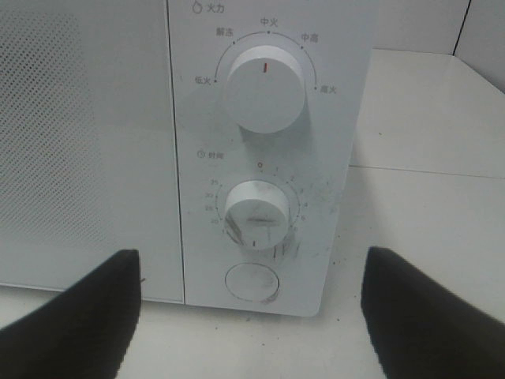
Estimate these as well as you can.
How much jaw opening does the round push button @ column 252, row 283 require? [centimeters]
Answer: 3.5 centimeters
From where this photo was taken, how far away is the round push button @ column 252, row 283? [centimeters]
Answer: 26.2 centimeters
